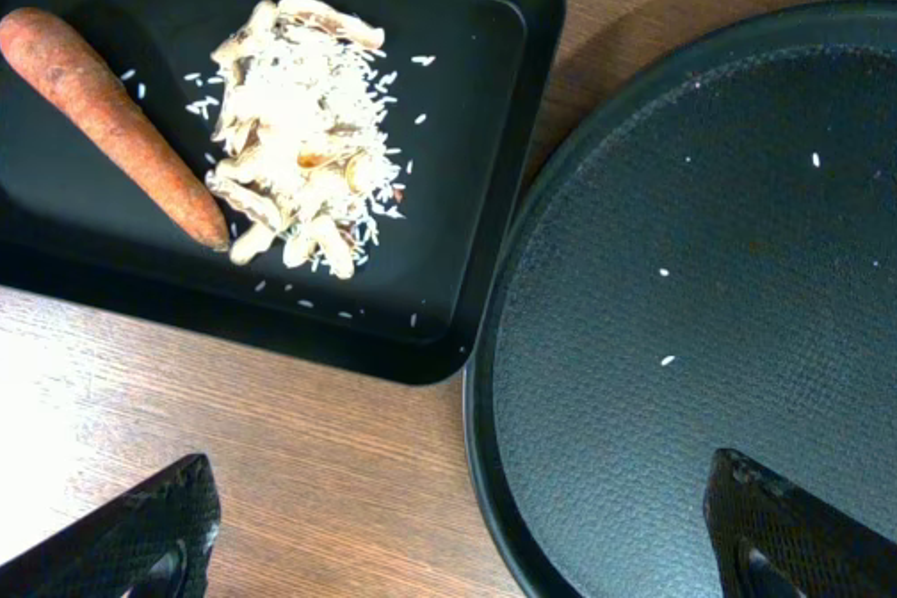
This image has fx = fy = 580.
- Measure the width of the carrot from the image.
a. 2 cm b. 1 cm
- a
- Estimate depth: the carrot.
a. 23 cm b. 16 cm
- a
